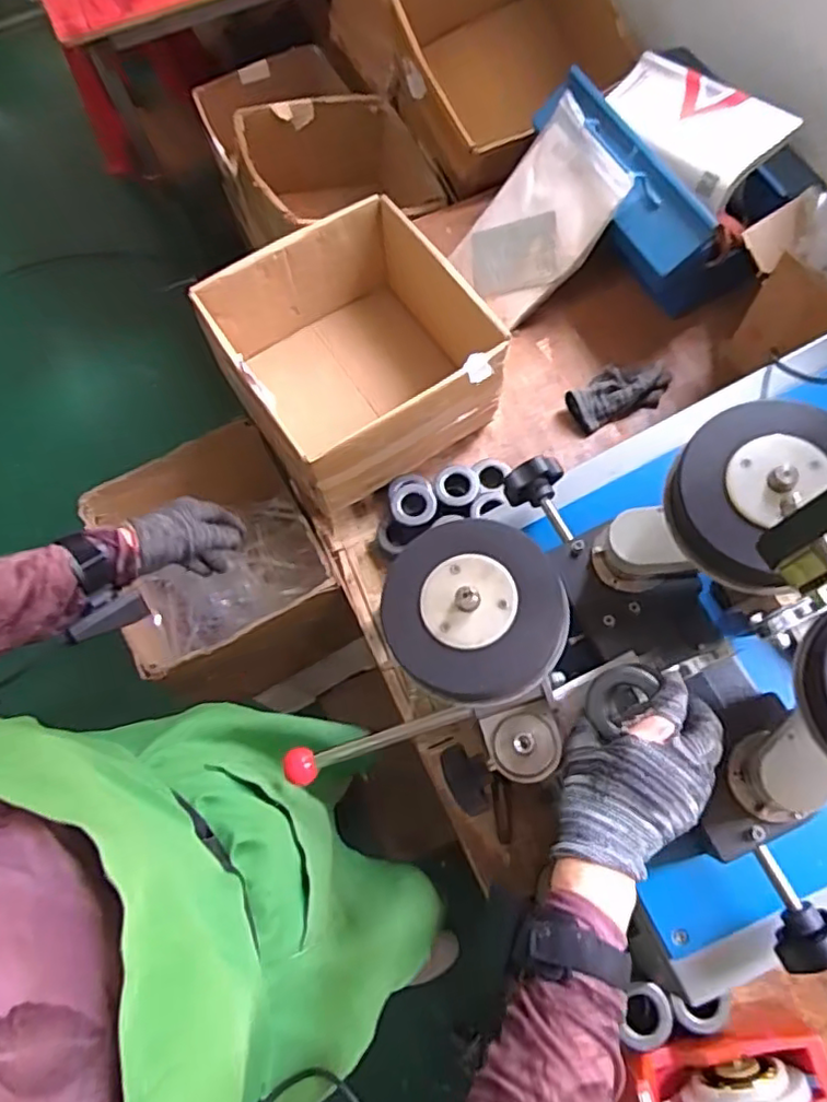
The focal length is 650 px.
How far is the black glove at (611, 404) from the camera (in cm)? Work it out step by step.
Opposite edges: (569, 415), (668, 372)
True size ≈ 16.3 cm
Size in the image = √((668 - 569)² + (415 - 372)²) = 108 px
Depth = focal length × true size / size in the image = 650 × 16.3 / 108 = 98.1 cm
